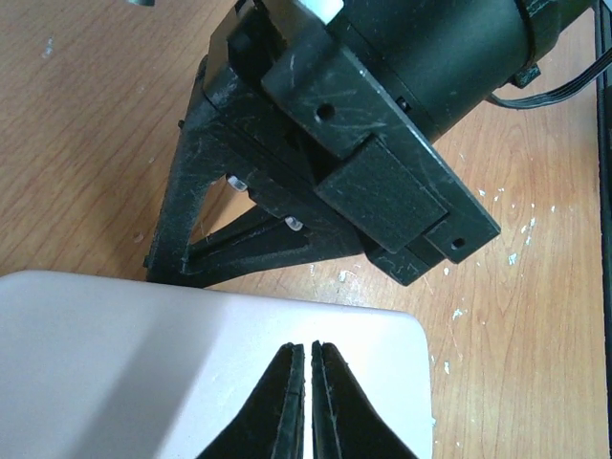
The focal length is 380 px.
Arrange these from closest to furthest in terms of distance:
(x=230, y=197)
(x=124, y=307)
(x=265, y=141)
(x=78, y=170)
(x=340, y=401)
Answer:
(x=340, y=401)
(x=265, y=141)
(x=124, y=307)
(x=78, y=170)
(x=230, y=197)

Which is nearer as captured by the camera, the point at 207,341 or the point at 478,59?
the point at 478,59

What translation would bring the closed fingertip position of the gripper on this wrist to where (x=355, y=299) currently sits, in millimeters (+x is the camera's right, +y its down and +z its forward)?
(25, 0, 95)

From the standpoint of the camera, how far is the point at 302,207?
0.10 metres

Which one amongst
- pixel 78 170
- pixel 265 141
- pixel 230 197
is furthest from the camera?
pixel 230 197

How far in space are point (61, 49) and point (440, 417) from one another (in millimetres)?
248

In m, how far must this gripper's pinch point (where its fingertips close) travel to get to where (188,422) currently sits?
0.04

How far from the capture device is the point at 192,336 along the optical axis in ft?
0.39

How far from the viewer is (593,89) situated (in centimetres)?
46.2

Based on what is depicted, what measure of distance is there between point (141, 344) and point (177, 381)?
1.5 cm

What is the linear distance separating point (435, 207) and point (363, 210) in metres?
0.01

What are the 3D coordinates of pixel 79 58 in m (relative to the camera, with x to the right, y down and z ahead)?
(-0.092, -0.071, 0.152)

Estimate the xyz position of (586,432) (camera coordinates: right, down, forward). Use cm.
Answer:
(20.0, 14.3, 26.2)

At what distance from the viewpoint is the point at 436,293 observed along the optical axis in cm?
22.2

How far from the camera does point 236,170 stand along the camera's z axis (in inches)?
3.64

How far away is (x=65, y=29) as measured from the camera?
15.3 centimetres

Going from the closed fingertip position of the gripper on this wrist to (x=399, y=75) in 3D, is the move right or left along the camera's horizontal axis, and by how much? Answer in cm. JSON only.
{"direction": "right", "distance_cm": 2.0}

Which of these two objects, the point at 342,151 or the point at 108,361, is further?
the point at 108,361

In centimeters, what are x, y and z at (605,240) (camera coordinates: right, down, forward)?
(29.8, 1.0, 36.4)

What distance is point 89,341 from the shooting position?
0.10m

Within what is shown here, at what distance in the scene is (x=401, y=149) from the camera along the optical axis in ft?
0.22

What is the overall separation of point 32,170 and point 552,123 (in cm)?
43.0

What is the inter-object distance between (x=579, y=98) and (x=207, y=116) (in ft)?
1.66

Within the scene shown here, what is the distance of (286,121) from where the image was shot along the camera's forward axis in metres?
0.08

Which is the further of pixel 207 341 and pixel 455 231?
pixel 207 341

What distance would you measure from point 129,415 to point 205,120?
8.3 cm

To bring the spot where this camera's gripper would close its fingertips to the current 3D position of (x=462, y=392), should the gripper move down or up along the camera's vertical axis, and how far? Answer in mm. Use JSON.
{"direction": "down", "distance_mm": 57}
